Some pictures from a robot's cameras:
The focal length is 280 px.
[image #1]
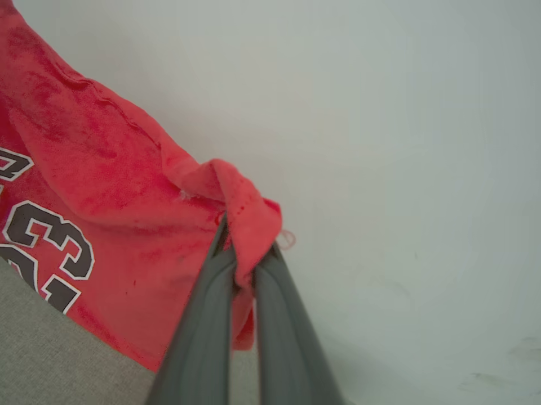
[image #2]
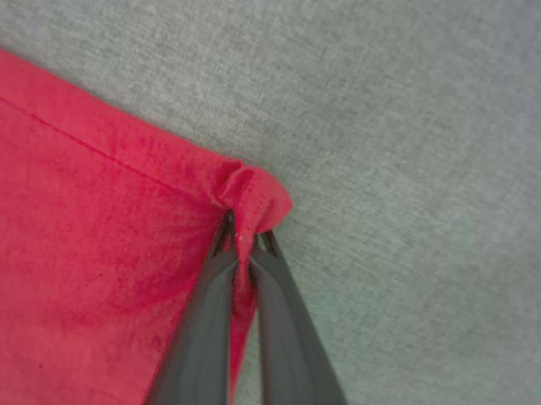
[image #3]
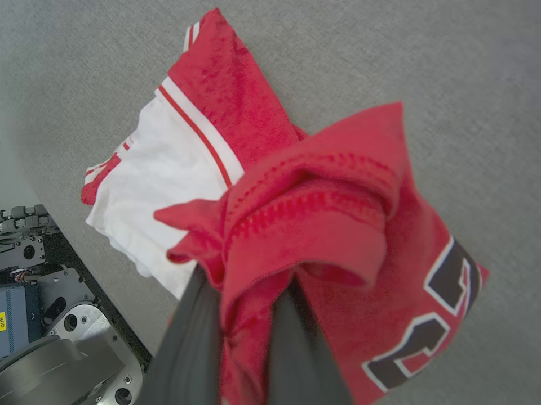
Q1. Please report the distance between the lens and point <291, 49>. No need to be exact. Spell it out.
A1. Twenty centimetres

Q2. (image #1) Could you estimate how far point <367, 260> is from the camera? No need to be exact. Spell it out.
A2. Thirty-five centimetres

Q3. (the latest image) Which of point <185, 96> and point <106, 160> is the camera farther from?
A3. Point <106, 160>

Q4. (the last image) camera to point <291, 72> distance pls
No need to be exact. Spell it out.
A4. Twenty centimetres

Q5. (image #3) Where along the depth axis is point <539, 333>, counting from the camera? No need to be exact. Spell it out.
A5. Seventeen centimetres

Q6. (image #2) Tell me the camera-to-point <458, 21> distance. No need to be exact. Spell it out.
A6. Nine centimetres

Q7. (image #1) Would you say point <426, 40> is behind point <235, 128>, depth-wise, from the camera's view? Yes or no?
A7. No

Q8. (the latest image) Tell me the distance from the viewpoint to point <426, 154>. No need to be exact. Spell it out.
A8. Eighteen centimetres

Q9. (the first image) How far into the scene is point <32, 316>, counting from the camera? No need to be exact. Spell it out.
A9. Twenty centimetres

